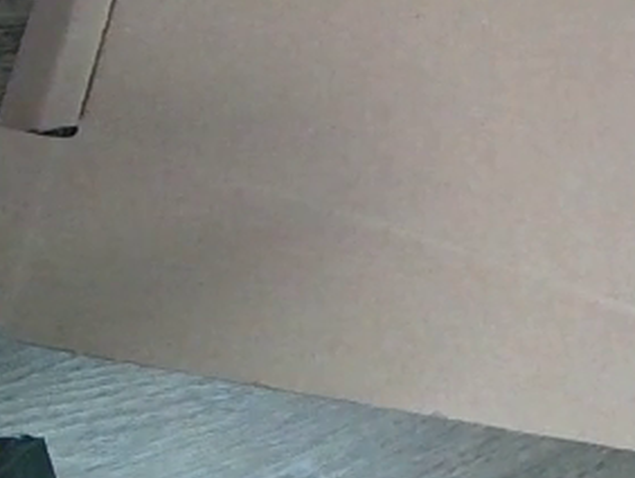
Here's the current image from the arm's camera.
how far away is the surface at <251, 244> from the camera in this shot 141 millimetres
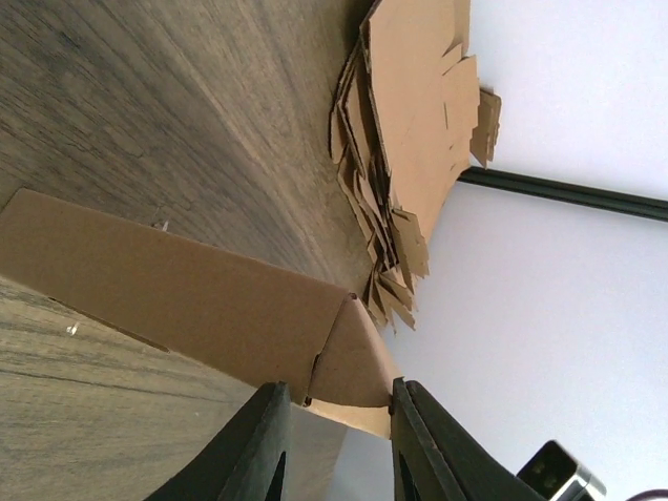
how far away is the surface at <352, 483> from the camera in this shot 740 millimetres
